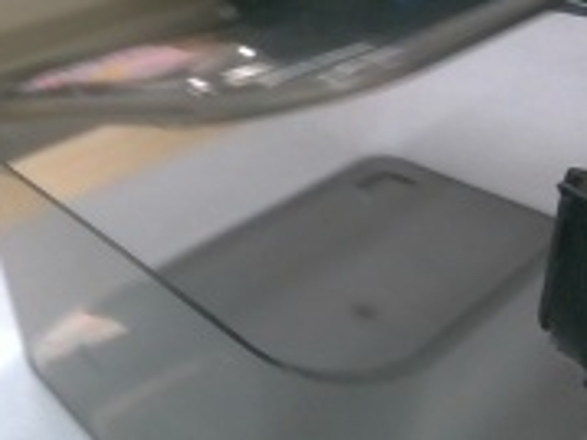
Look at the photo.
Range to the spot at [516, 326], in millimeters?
160 mm
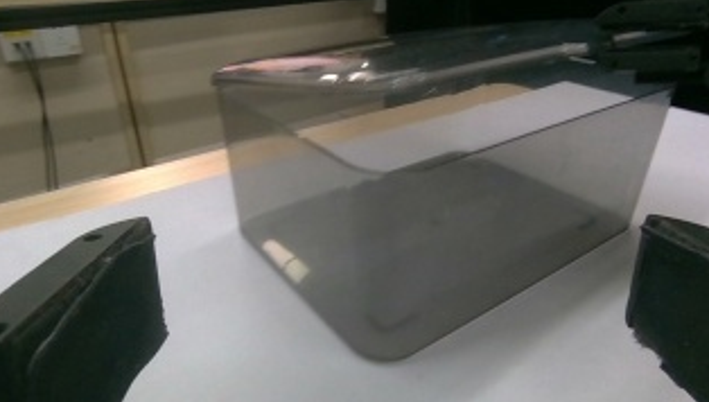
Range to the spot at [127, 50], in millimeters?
1331 mm
